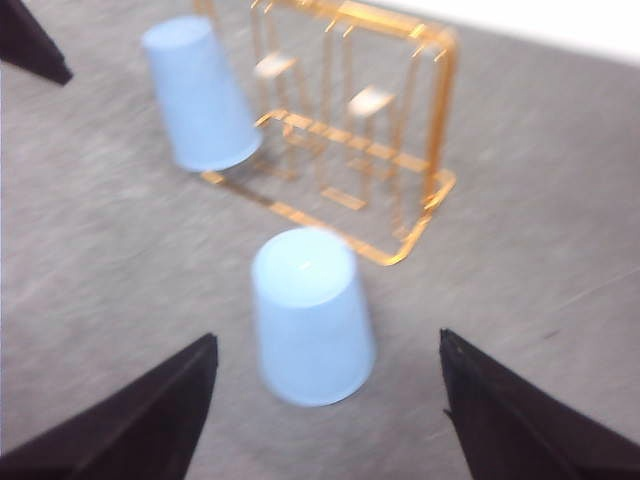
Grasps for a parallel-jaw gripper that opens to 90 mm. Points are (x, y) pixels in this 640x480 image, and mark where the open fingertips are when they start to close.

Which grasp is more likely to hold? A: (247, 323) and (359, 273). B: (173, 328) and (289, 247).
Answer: A

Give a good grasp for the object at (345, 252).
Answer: [[240, 317], [377, 296]]

